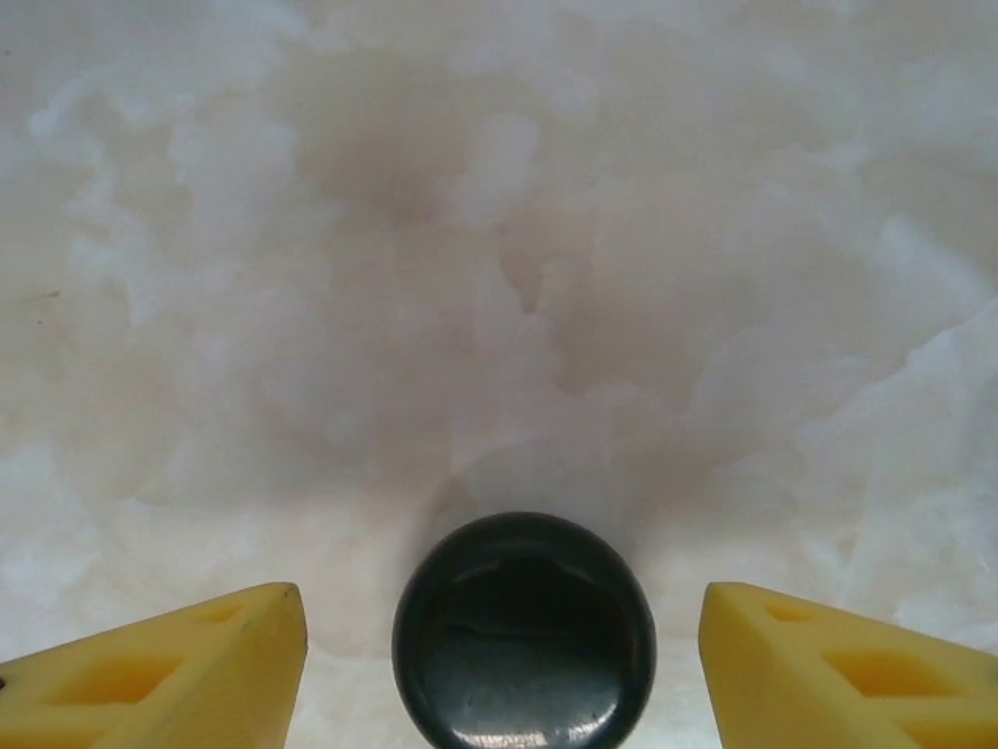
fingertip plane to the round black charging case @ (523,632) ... 0.9 centimeters.
